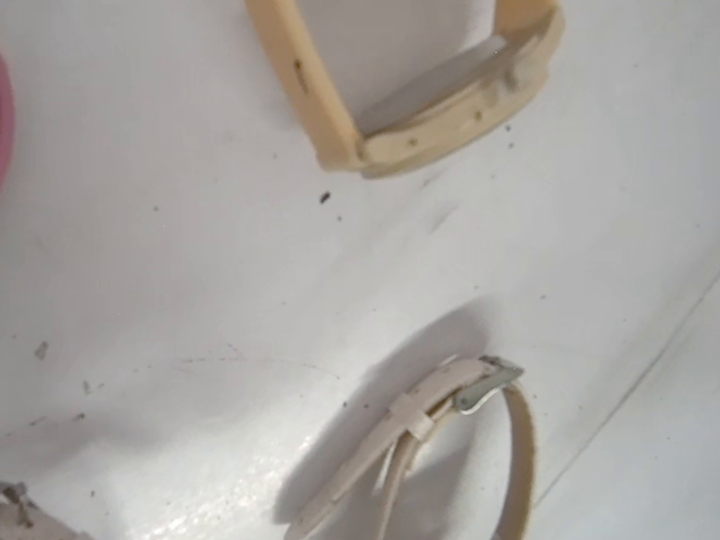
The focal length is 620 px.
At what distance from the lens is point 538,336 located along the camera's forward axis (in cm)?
14.1

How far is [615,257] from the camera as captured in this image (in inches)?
5.66

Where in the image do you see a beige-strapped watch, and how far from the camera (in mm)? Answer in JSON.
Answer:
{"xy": [458, 97], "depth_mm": 89}

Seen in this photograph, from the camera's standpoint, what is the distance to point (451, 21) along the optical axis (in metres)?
0.117

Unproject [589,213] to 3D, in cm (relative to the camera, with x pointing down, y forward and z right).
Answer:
(-1.0, 13.8, 4.5)

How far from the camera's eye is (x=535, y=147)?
130 mm

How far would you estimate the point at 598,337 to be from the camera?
0.147 m

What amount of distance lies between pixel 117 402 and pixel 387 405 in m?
0.055

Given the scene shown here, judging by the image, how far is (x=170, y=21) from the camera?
9.8 centimetres

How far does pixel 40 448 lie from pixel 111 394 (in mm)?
16

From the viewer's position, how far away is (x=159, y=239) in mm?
105

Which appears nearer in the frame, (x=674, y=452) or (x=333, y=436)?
(x=333, y=436)

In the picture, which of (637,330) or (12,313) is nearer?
(12,313)

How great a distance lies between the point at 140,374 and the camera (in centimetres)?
10.9

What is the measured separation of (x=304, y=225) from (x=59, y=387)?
5.2 centimetres

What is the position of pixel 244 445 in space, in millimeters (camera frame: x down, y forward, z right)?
(33, 120, -24)

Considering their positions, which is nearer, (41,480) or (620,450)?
(41,480)
